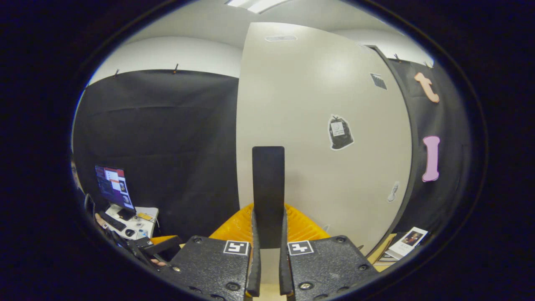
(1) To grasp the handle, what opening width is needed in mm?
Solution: 28
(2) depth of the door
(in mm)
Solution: 166
